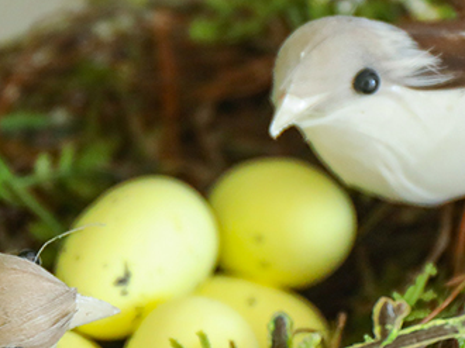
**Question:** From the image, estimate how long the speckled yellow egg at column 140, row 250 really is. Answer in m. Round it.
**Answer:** 0.03 metres end to end.

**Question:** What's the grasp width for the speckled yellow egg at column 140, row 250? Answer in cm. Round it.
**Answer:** About 2 centimetres across.

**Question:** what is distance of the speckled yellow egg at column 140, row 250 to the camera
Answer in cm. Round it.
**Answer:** Roughly 26 centimetres from the viewpoint.

